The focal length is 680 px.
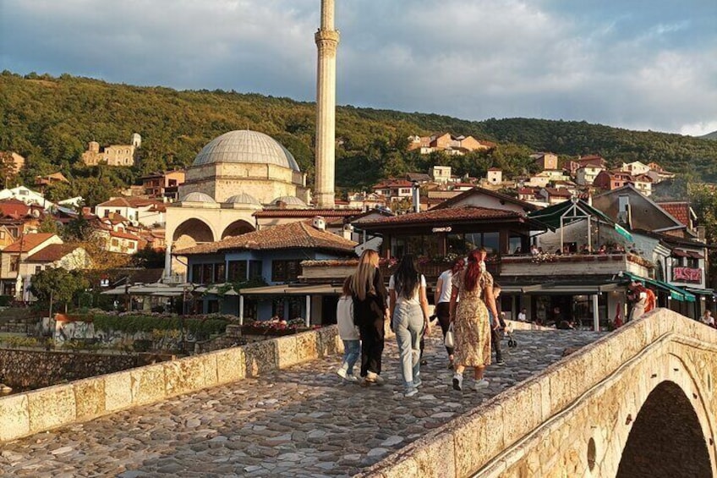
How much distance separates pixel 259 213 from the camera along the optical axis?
4534 cm

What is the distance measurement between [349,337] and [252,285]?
25.0 meters

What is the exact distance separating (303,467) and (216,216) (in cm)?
4685

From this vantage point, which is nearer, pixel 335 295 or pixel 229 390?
pixel 229 390

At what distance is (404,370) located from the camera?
7238mm

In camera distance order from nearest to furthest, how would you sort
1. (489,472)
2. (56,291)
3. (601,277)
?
(489,472) → (601,277) → (56,291)

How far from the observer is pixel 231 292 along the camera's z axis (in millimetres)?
31344

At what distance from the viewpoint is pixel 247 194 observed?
54250mm

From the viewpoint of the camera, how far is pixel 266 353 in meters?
9.30

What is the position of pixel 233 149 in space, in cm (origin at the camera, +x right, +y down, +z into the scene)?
(-1030, -740, 5634)

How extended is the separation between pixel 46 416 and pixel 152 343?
934 inches

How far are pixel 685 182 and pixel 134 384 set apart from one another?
72.7 meters

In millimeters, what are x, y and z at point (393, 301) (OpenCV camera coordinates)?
(387, 689, 7516)

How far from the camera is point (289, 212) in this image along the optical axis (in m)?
45.2

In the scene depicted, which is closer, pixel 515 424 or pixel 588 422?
pixel 515 424

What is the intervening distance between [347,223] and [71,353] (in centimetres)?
1493

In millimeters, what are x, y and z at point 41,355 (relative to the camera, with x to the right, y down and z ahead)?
(-12931, 4752, 27781)

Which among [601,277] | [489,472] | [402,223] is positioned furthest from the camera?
[402,223]

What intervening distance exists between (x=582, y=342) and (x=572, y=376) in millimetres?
6228

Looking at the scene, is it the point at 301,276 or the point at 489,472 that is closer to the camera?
the point at 489,472

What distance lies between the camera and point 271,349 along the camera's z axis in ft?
30.8

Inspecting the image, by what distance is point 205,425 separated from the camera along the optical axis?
6332 mm

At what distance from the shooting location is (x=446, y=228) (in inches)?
1011
